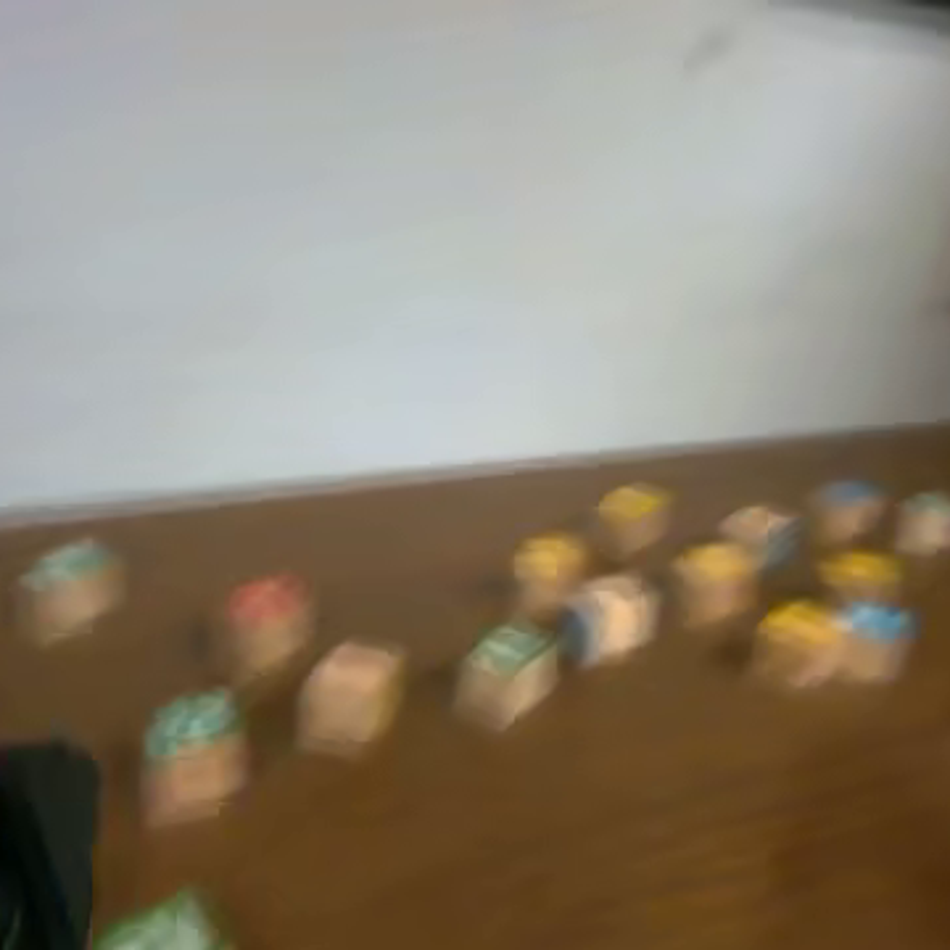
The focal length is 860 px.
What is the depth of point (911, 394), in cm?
92.6
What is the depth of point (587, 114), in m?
0.639
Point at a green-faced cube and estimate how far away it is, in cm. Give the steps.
Location: (505, 682)
Endpoints: (461, 712), (548, 639)
Apparent span = √((548 - 461)² + (712 - 639)²) = 114 px
Physical span ≈ 5.7 cm
Depth = focal length · physical span / apparent span = 860 · 5.7 / 114 = 43.0 cm
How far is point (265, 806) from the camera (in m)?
0.358
